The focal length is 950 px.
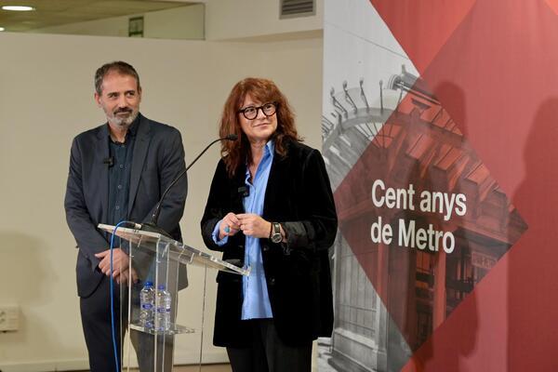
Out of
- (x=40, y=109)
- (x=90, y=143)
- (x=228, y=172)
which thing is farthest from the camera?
(x=40, y=109)

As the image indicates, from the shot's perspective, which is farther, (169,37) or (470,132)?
(169,37)

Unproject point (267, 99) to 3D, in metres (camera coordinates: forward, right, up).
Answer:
(3.34, -0.04, 0.30)

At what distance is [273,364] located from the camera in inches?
129

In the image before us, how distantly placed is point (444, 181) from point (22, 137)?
3453mm

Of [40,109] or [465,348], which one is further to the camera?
[40,109]

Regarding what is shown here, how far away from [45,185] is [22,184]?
0.15 m

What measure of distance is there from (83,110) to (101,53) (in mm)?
420

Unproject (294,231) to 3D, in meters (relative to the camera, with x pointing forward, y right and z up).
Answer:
(3.21, 0.05, -0.15)

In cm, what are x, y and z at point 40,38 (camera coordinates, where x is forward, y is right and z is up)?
(645, -162, 100)

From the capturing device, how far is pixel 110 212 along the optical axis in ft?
13.3

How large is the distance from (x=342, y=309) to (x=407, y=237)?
2.06 ft

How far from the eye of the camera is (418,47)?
4.14m

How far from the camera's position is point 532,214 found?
3584mm

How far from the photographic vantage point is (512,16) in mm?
3674

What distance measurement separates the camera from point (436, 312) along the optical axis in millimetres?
4039

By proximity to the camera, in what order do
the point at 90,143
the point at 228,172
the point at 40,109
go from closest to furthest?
the point at 228,172, the point at 90,143, the point at 40,109

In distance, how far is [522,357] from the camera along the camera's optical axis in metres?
3.62

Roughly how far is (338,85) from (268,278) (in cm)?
161

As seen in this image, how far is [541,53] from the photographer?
3.56 m

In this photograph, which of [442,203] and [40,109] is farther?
[40,109]

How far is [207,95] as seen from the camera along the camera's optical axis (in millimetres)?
6883

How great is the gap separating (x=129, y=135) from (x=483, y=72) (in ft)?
4.97
